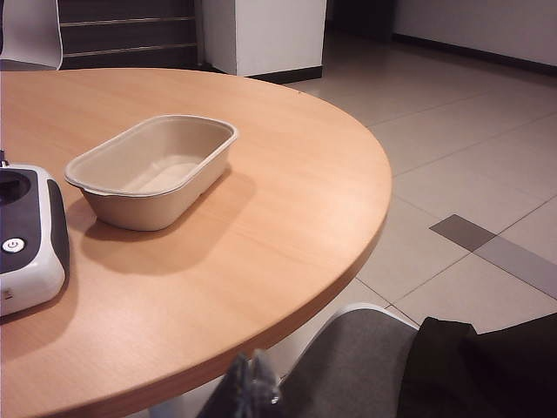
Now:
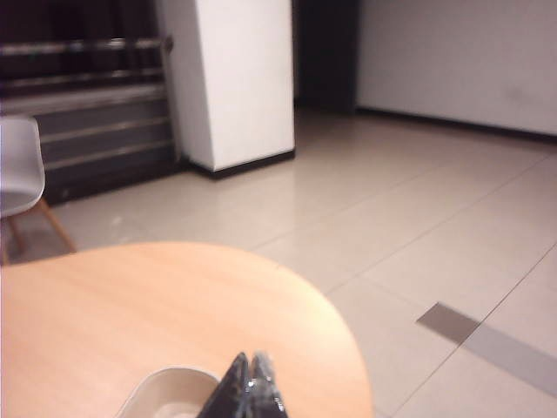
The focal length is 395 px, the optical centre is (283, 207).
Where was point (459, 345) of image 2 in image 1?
[470, 251]
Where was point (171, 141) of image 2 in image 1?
[193, 44]
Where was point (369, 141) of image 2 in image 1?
[401, 68]
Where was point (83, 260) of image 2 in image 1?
[96, 72]
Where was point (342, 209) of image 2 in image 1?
[365, 126]
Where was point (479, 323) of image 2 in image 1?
[495, 235]
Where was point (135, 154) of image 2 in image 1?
[156, 54]
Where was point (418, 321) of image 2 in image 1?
[431, 228]
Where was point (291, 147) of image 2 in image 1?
[319, 64]
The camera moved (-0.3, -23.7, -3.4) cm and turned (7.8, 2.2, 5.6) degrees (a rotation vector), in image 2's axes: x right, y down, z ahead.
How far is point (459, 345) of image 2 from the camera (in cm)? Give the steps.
Same point in image 1: (470, 251)
Lens distortion: small
Corrected for the turn = (470, 251) rotated by (-7.8, -2.2, -5.6) degrees = (462, 287)
Shift in y = 287 - 345 = -58 px
Pixels from centre = 287 - 207 = 80 px
Depth = (focal length * move down - pixels from centre * move ahead) / shift = (395 * (-23.7) - 80 * (-3.4)) / (-58) = (-9361.5 - (-272)) / (-58) = -9089.5 / (-58) = 156.7 cm
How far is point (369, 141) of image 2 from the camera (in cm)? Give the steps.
Same point in image 1: (401, 68)
Lens distortion: small
Corrected for the turn = (401, 68) rotated by (-7.8, -2.2, -5.6) degrees = (370, 118)
Shift in y = 118 - 141 = -23 px
Pixels from centre = 118 - 207 = -89 px
Depth = (focal length * move down - pixels from centre * move ahead) / shift = (395 * (-23.7) - (-89) * (-3.4)) / (-23) = (-9361.5 - 302.6) / (-23) = -9664.1 / (-23) = 420.2 cm
